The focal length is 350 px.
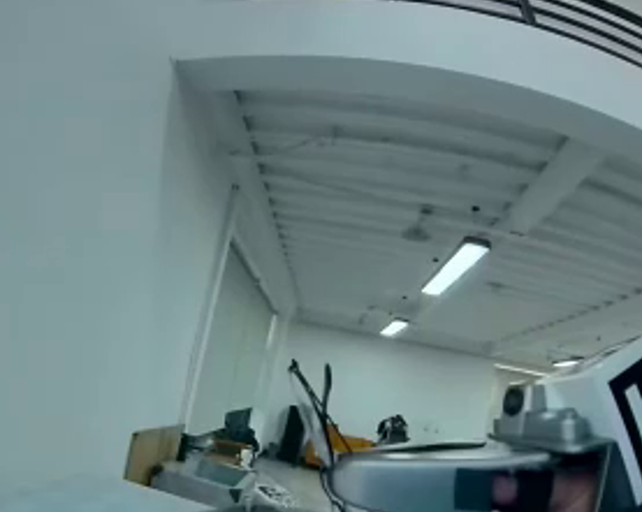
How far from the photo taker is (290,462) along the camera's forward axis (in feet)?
13.75

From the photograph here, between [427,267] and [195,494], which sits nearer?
[195,494]

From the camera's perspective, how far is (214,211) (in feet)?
6.95

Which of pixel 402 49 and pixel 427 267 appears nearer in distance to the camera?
pixel 402 49

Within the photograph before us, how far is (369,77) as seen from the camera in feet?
4.85

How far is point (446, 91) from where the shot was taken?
146.0cm

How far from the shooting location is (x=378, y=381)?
15.437 feet

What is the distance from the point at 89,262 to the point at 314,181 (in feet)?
6.07

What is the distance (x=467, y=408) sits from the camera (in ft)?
15.29

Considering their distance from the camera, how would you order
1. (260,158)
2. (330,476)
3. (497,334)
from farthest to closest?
(497,334) → (260,158) → (330,476)

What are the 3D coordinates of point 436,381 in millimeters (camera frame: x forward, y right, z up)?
(4748, 1691, -1704)

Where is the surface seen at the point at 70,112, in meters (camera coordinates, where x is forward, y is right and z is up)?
(0.889, -0.720, 0.475)

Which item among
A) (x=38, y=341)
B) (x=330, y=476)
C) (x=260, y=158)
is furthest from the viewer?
(x=260, y=158)

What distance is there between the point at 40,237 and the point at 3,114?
1.156 ft

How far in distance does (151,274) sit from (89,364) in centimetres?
52.2

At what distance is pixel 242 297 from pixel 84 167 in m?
2.50

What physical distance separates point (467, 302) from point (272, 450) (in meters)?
3.15

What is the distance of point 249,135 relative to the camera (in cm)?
224.2

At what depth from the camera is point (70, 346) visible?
0.94m

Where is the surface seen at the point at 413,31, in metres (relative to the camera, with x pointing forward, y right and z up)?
(1.412, 0.403, 0.936)

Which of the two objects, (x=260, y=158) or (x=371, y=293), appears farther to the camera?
(x=371, y=293)

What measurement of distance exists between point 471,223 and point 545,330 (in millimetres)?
2574

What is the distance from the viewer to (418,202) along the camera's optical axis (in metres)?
2.66
